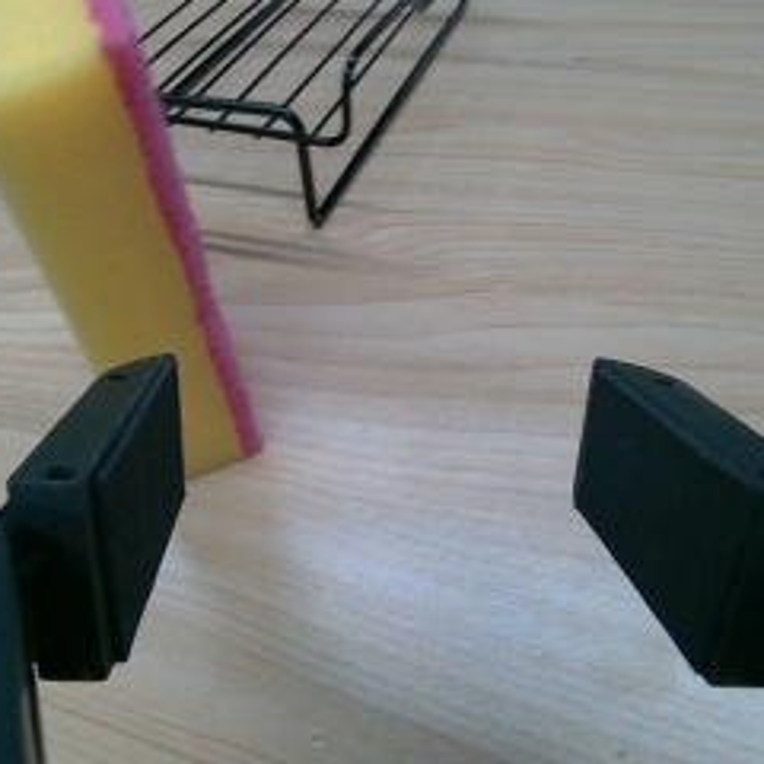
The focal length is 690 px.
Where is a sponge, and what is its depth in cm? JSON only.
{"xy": [55, 93], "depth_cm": 10.5}
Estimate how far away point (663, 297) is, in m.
0.20
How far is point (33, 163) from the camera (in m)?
0.11
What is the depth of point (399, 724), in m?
0.14
